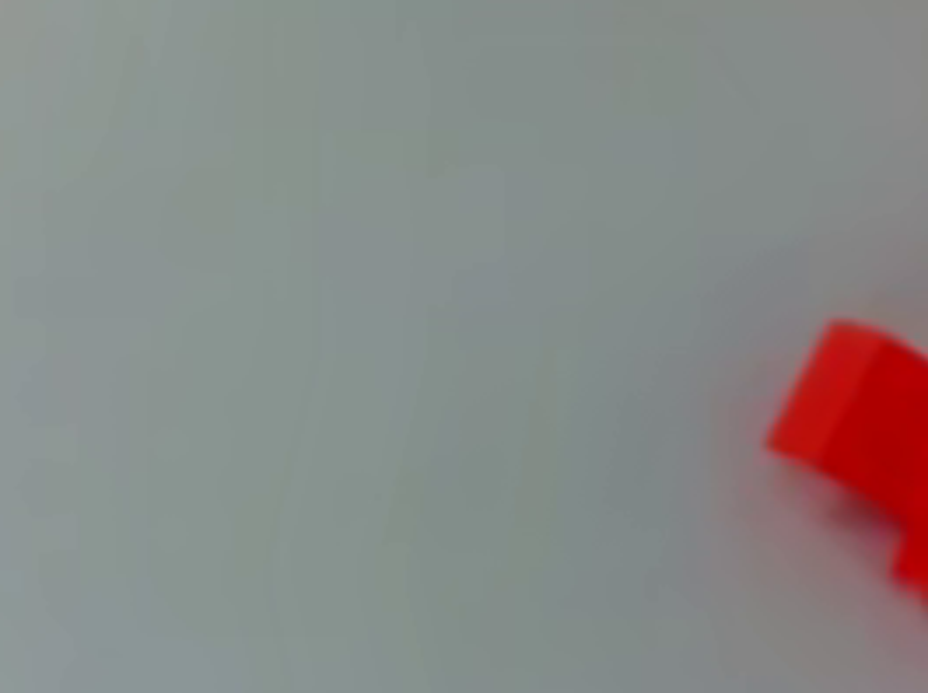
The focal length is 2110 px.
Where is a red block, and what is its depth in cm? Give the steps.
Location: (873, 418)
Opposite edges: (841, 480), (913, 352)
Apparent span = √((913 − 841)² + (480 − 352)²) = 147 px
Physical span ≈ 1.6 cm
Depth = focal length × physical span / apparent span = 2110 × 1.6 / 147 = 23.0 cm
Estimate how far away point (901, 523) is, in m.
0.236
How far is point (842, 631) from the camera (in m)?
0.235
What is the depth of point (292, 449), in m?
0.251
